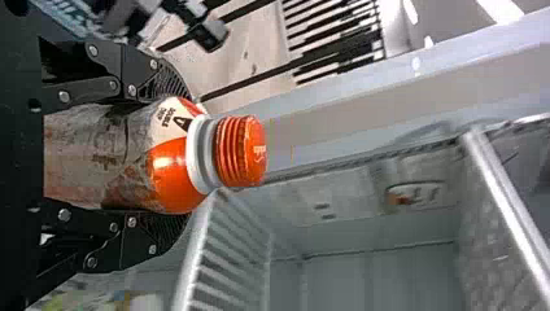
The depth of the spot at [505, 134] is 27.0 cm.
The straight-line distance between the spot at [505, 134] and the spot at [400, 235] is 25.4 cm.
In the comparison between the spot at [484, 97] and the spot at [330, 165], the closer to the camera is the spot at [484, 97].
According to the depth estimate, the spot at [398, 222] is 43.5 cm from the camera.
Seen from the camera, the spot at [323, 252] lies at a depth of 54.9 cm.
